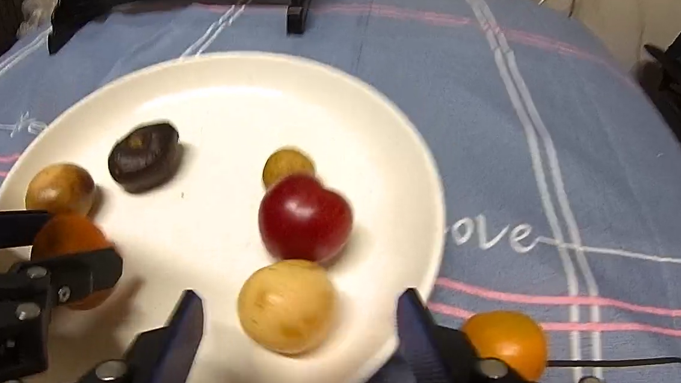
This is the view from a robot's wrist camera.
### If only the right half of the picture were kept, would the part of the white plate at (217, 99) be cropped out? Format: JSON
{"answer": "yes"}

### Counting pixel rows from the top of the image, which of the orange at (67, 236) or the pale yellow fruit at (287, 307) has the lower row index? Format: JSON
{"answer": "the orange"}

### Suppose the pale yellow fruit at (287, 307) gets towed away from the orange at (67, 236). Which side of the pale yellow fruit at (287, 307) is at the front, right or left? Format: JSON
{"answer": "right"}

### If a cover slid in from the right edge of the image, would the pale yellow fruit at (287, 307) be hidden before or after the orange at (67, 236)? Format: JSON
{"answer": "before"}

